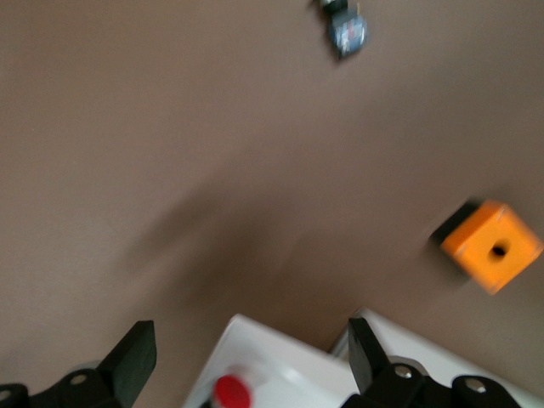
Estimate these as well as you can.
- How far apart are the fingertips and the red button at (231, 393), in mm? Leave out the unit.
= 187
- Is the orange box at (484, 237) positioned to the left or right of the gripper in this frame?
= right
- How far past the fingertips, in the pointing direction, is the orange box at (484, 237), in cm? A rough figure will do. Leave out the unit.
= 22
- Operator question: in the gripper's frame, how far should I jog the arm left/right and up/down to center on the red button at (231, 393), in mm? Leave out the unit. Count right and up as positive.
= (-28, -133)
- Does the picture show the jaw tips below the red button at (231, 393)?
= no
